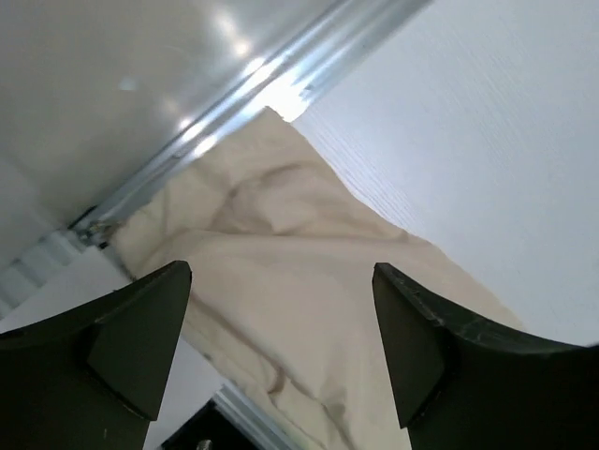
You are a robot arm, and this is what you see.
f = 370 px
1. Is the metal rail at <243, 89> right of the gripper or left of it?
Left.
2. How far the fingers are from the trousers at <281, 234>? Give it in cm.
22.2 cm.
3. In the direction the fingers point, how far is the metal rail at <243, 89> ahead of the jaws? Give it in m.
0.284 m.
